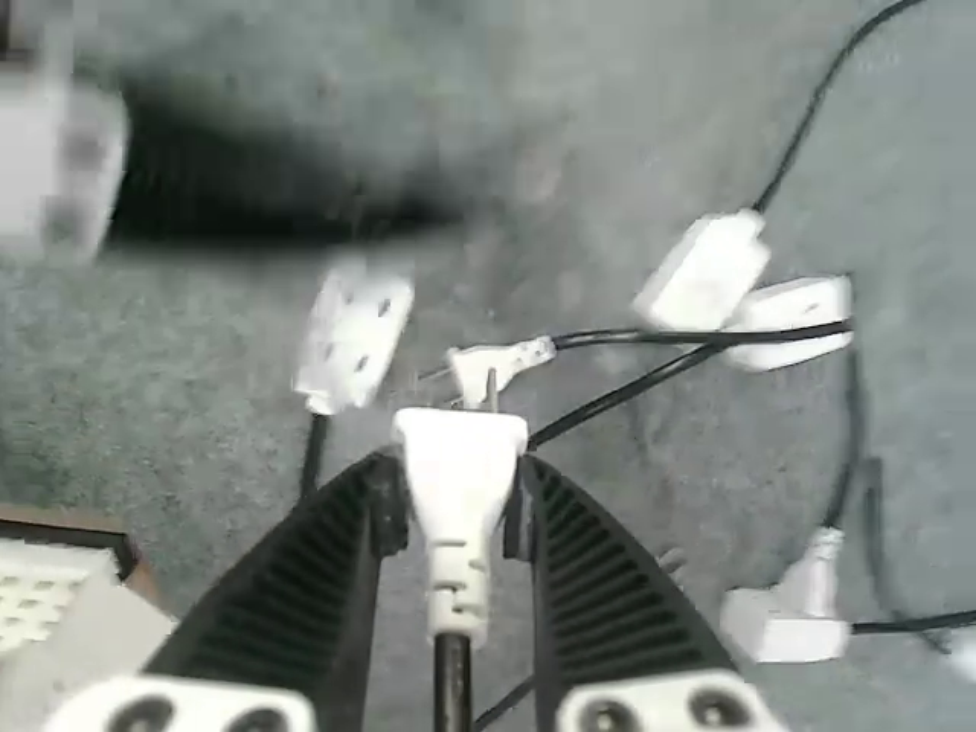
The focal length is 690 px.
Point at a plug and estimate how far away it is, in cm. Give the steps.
Location: (784, 624)
Edge pixels: (723, 602), (835, 593)
Apparent size = sqrt((835 - 723)^2 + (602 - 593)^2) = 112 px
True size: about 4.8 cm
Distance = focal length * true size / apparent size = 690 * 4.8 / 112 = 29.6 cm
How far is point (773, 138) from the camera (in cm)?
28.4
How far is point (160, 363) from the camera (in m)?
0.239
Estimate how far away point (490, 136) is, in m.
0.253
